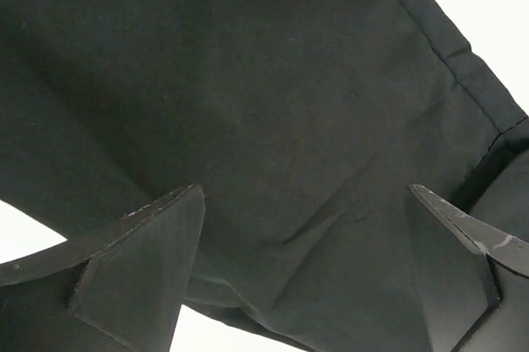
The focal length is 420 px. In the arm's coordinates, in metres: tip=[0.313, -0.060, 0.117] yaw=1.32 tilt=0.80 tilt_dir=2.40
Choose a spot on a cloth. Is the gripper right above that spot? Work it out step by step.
Cloth: pixel (235, 41)
Where the gripper would land: (239, 147)
Gap right in the image ≈ 0.002 m
Gap up in the image ≈ 0.058 m
Image right, in the arm's axes = (cos(yaw), sin(yaw)) = (cos(1.32), sin(1.32)) = (0.248, 0.969)
Image up, in the arm's axes = (-sin(yaw), cos(yaw)) = (-0.969, 0.248)
Move = gap right × image right + gap up × image up = 0.002 × (0.248, 0.969) + 0.058 × (-0.969, 0.248) = (-0.056, 0.016) m
New position = tip + move = (0.313, -0.060) + (-0.056, 0.016) = (0.257, -0.044) m
Length of the move = √((-0.056)² + 0.016²) = 0.058 m
Lined up (within 0.02 m)? 0.058 ≥ 0.02, so no
